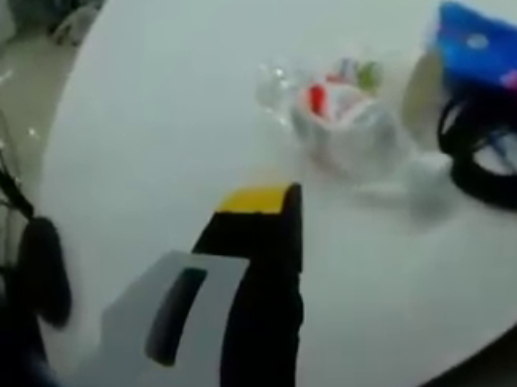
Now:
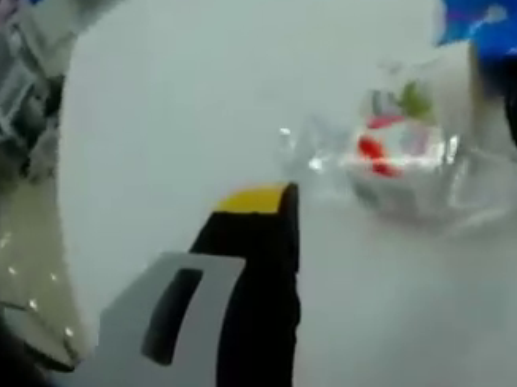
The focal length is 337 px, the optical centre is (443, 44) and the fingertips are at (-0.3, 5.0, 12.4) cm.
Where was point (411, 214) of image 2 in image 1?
[325, 157]
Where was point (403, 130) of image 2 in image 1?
[344, 91]
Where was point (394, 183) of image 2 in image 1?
[321, 126]
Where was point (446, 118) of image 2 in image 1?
[384, 98]
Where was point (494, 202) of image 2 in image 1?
[394, 178]
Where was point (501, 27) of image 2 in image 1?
[477, 53]
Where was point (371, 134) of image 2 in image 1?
[324, 84]
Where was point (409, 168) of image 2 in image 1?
[335, 120]
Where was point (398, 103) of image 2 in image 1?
[358, 74]
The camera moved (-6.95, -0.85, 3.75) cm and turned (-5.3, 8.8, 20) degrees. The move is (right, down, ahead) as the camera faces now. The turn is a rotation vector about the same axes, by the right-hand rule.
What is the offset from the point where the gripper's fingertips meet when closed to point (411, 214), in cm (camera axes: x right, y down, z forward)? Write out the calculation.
Match in image 1: (325, 157)
Lens distortion: significant, but it mostly cancels in the depth
Corrected for the turn = (325, 157) rotated by (5.3, -8.8, -20) degrees = (312, 172)
Disparity in x = 312 - 411 = -99 px
Pixels from centre = 312 - 443 = -131 px
Depth = (focal length * move right - pixels from centre * move ahead) / disparity = (337 * (-6.95) - (-131) * 3.75) / (-99) = (-2342.15 - (-491.25)) / (-99) = -1850.9 / (-99) = 18.7 cm
Right of the camera ~ -1.9 cm
Down from the camera ~ 10.4 cm
From the fingertips = (right, down, depth) - fingertips = (-1.9, 10.4, 18.7) - (-0.3, 5.0, 12.4) = (-1.6, 5.4, 6.3) cm
Would the fingertips close on that exact spot? no
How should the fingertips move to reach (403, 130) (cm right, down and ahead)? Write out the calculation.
Match in image 1: (344, 91)
Lens distortion: small
Corrected for the turn = (344, 91) rotated by (5.3, -8.8, -20) degrees = (306, 103)
Disparity in x = 306 - 403 = -97 px
Pixels from centre = 306 - 443 = -137 px
Depth = (focal length * move right - pixels from centre * move ahead) / disparity = (337 * (-6.95) - (-137) * 3.75) / (-97) = (-2342.15 - (-513.75)) / (-97) = -1828.4 / (-97) = 18.8 cm
Right of the camera ~ -2.3 cm
Down from the camera ~ 5.0 cm
From the fingertips = (right, down, depth) - fingertips = (-2.3, 5.0, 18.8) - (-0.3, 5.0, 12.4) = (-2.0, 0.0, 6.4) cm
Would the fingertips close on that exact spot? no
